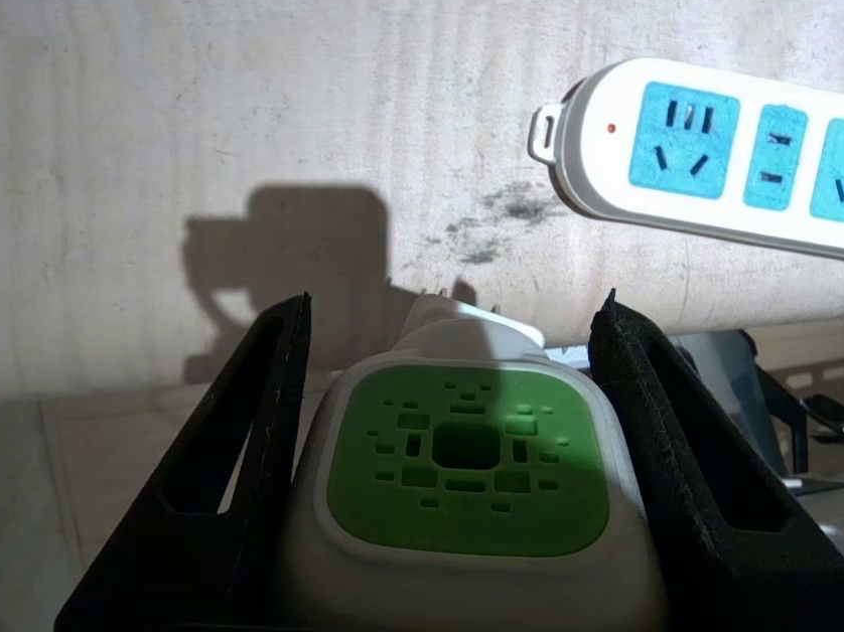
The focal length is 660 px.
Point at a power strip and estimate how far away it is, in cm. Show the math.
Pixel: (696, 149)
Opposite edges: (772, 245), (799, 85)
Span in pixels = sqrt((799 - 772)^2 + (245 - 85)^2) = 162 px
Real span ≈ 5.3 cm
Distance from the camera = focal length * real span / span in pixels = 660 * 5.3 / 162 = 21.6 cm
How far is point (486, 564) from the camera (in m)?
0.075
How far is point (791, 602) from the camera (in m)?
0.067
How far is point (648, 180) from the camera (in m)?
0.216
